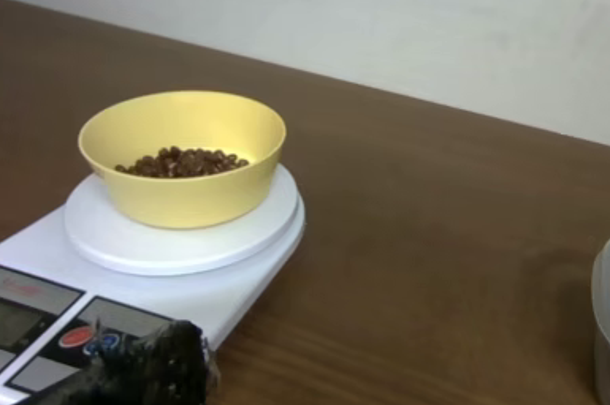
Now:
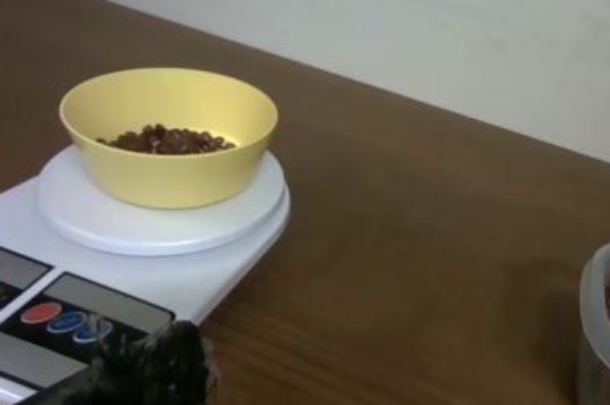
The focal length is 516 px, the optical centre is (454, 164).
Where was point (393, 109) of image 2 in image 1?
[401, 112]
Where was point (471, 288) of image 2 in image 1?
[487, 285]
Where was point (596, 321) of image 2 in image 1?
[608, 313]
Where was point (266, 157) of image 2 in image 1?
[279, 170]
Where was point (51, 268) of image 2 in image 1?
[83, 293]
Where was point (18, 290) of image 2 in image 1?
[54, 316]
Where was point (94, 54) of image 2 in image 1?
[108, 80]
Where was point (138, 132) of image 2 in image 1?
[154, 155]
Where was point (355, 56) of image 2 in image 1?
[360, 61]
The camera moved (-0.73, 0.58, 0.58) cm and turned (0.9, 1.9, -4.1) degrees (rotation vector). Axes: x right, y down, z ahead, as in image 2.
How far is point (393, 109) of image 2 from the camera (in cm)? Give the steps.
Same point in image 1: (401, 112)
Lens distortion: small
Corrected for the turn = (401, 112) rotated by (-0.9, -1.9, 4.1) degrees = (387, 116)
Parallax in y = 116 − 109 = 7 px, too small to triangulate
Depth by eye ≈ 60.2 cm
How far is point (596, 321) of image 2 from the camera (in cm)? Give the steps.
Same point in image 1: (608, 313)
Lens distortion: small
Corrected for the turn = (608, 313) rotated by (-0.9, -1.9, 4.1) degrees = (579, 330)
Parallax in x = 579 − 596 = -17 px
Pixels from centre = 579 − 454 = 125 px
Depth = (focal length × move right − pixels from centre × move ahead) / parallax = (516 × (-0.73) − 125 × 0.58) / (-17) = (-376.68 − 72.5) / (-17) = -449.18 / (-17) = 26.4 cm
